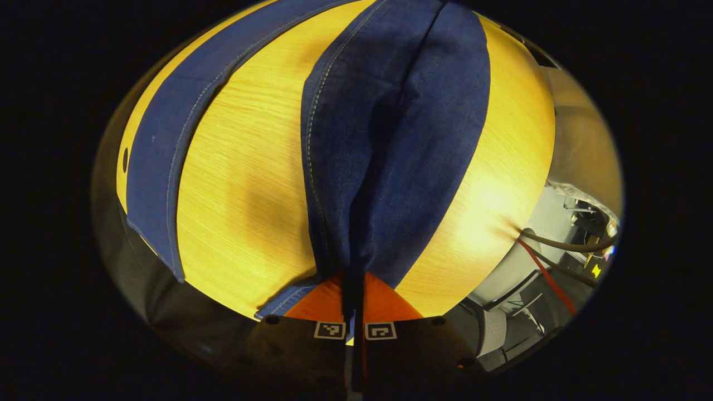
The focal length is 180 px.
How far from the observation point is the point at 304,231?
13.3 centimetres

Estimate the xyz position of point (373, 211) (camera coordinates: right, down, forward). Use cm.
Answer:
(1.2, 0.6, 11.8)

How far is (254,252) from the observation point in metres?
0.139

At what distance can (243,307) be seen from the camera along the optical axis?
17.3 centimetres

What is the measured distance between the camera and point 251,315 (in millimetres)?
180

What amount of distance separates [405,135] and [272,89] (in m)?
0.105

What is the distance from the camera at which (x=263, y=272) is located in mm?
147

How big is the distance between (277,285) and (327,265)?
0.237 ft

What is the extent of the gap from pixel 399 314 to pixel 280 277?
12.2 cm

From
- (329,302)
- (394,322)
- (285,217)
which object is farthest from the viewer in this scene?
(285,217)

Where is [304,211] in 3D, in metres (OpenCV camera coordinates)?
(-0.038, 0.007, 0.128)

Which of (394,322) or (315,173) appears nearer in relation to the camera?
(394,322)

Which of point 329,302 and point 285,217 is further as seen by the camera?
point 285,217

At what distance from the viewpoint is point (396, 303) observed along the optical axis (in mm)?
88

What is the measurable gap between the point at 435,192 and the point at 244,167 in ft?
0.466

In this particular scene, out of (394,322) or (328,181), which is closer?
(394,322)

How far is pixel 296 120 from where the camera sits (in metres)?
0.106

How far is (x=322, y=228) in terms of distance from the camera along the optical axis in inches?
4.97

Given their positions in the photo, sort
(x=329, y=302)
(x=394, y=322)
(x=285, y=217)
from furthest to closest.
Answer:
1. (x=285, y=217)
2. (x=329, y=302)
3. (x=394, y=322)

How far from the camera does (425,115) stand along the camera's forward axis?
0.317ft

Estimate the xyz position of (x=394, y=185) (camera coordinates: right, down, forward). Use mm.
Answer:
(25, -14, 114)

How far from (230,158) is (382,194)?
0.395ft

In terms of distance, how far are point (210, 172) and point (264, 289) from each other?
145 millimetres
